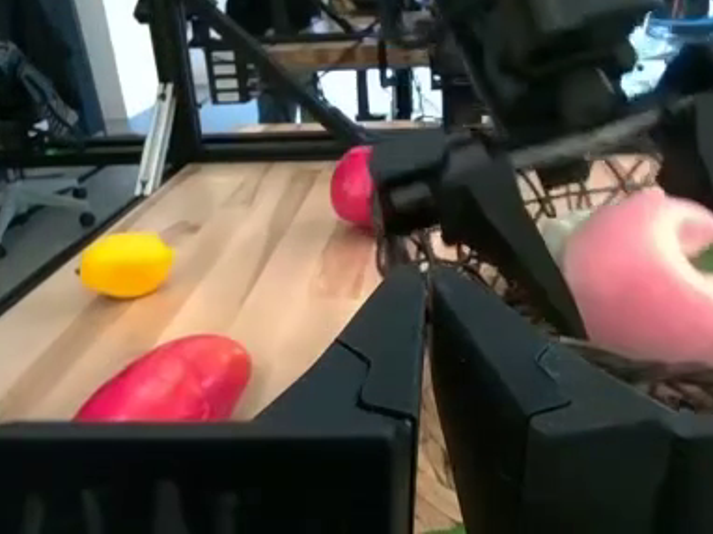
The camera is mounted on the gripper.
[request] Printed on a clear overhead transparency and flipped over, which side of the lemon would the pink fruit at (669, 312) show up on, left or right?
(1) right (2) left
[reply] 2
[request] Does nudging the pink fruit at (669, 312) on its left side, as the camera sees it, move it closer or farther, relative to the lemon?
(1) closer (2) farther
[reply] 2
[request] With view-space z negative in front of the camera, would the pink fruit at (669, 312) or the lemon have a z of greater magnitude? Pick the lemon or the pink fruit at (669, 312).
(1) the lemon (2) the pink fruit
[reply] 1
